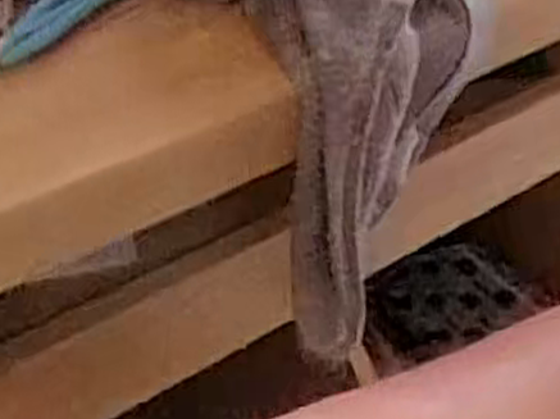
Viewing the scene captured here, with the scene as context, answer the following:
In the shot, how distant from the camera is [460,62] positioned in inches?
15.59

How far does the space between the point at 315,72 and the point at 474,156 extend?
198 mm

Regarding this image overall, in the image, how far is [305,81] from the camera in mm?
365

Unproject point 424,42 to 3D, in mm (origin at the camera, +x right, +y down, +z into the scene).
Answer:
(54, -63, 382)

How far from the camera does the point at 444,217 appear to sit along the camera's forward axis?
1.822 ft

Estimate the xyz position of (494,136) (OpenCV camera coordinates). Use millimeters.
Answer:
(114, -39, 538)

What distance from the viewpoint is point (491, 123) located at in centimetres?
53.1

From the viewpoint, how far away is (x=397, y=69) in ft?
1.220

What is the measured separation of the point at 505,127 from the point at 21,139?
0.952ft

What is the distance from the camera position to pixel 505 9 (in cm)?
42.3

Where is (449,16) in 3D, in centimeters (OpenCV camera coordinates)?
(6.7, -7.6, 39.9)

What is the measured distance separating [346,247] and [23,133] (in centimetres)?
13.0

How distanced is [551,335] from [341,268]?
95mm

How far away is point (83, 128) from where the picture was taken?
1.114 ft

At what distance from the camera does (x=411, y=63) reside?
14.80 inches

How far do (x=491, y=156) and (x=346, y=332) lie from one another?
17.5 cm

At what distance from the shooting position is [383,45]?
36.5cm
